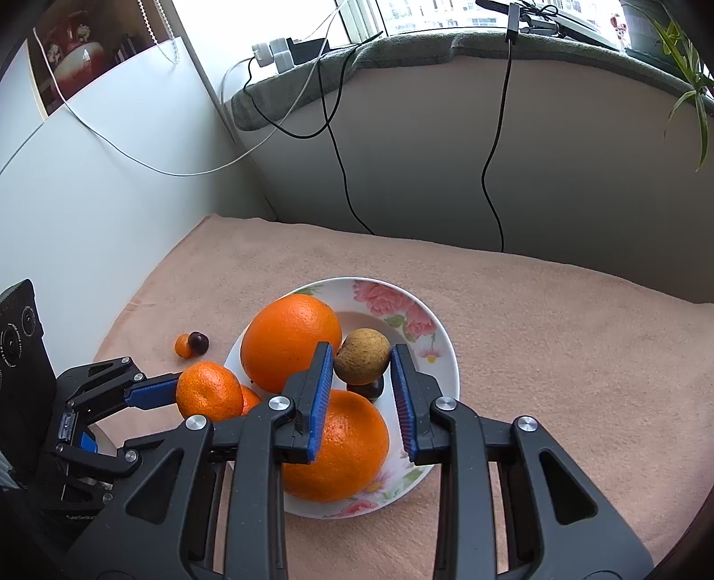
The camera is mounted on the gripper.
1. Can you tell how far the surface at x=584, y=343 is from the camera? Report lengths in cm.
About 14.9 centimeters from the camera.
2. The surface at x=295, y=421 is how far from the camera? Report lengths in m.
0.073 meters from the camera.
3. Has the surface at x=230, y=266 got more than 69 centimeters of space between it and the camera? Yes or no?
no
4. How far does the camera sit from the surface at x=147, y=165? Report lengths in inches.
It's roughly 13.5 inches from the lens.
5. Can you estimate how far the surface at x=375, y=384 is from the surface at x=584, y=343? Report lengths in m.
0.159 meters
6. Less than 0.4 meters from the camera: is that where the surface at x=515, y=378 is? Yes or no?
yes
